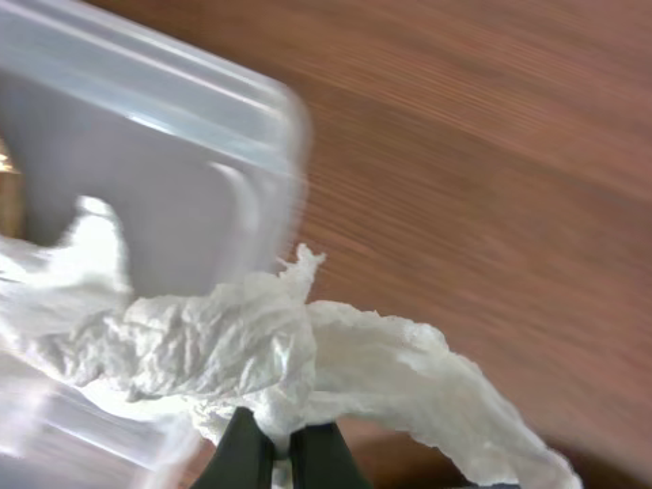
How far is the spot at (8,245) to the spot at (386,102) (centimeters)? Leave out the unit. 22.8
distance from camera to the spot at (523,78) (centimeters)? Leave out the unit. 26.6
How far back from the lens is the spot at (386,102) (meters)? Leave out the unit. 0.263
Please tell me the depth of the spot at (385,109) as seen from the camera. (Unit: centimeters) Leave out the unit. 26.3
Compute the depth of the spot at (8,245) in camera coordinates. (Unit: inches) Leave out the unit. 8.9
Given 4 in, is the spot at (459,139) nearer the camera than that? no
